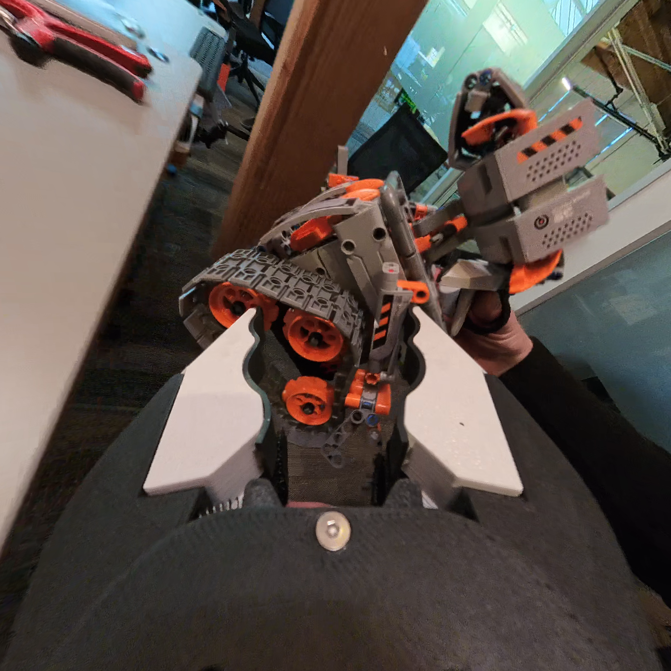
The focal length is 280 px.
Distance from the surface at <137, 343> to the surface at <0, 586>? Give it in m. Digits only.
Answer:
0.738
Would the surface at <34, 34> be more than 0.2 m from the camera in this shot? Return a boolean.
Answer:
True
Range to the surface at <656, 195>? Give it in m. Digits only.
Answer:
1.034
How much distance separates the camera from the surface at <642, 254>? Give it in m. Digits only.
Answer:
1.091
Is the surface at <611, 116> less than 9 m from the camera? Return a boolean.
Answer:
True
does the surface at <393, 345> exceed 0.18 m in distance from the camera
Return a boolean.
Answer:
False
distance the surface at <656, 195> and the surface at <34, 34>
Give it in m. Digits only.
Answer:
1.694
Need depth of the surface at <137, 343> from the camera. Give it in m. Digits only.
Answer:
1.143
